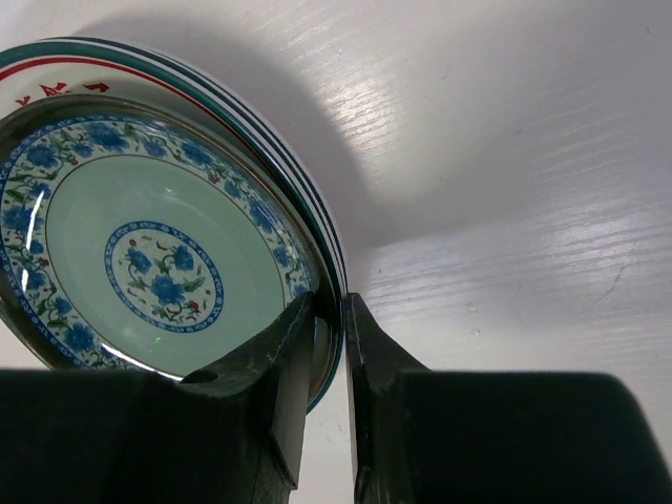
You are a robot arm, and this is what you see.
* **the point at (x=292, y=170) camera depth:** 13.8 cm
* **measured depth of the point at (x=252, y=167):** 13.5 cm
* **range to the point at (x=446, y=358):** 17.7 cm
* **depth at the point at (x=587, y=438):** 3.0 cm
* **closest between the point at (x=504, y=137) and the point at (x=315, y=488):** The point at (x=504, y=137)
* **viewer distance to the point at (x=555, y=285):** 14.9 cm
